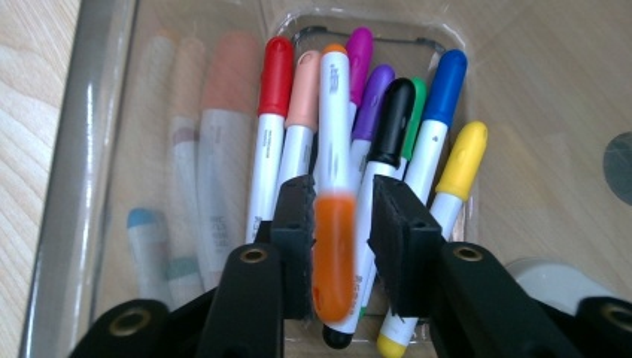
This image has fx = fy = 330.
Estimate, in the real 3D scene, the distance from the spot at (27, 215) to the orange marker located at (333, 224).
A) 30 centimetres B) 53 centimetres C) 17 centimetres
C
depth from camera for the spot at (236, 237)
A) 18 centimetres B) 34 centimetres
A
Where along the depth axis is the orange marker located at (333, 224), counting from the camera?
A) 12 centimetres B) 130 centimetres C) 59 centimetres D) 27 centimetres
A
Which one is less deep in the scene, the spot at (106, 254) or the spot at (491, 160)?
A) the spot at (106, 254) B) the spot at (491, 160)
A
